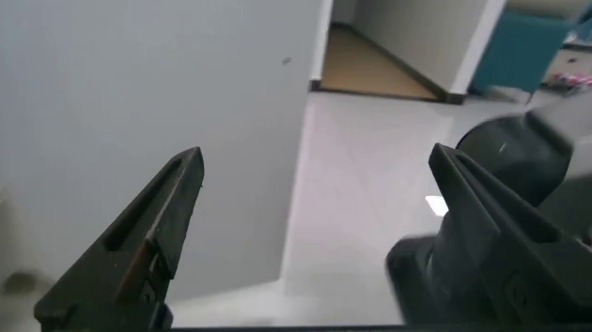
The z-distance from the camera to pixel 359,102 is 1.69 metres.
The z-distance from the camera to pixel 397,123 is 1.53 metres.
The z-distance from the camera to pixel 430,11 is 1.97 metres.
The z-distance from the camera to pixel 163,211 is 0.09 metres.
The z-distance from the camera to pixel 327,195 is 0.99 metres.
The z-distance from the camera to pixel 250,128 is 0.41 metres.
